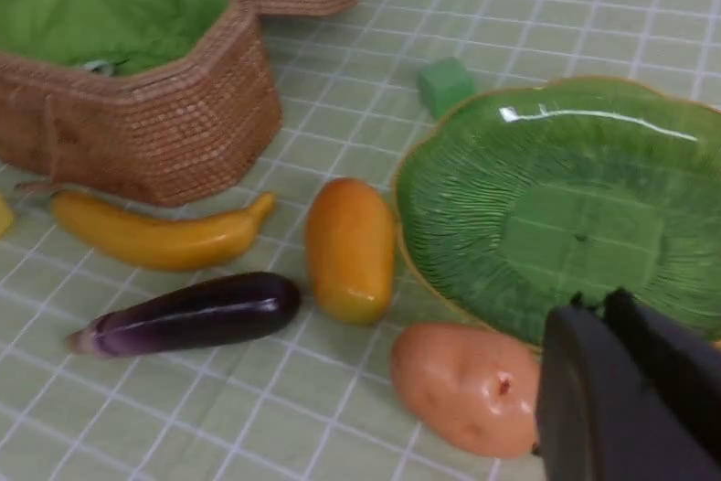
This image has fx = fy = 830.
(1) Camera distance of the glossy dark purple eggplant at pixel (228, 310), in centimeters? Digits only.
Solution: 52.7
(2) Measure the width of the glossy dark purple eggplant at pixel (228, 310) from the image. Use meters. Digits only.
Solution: 0.039
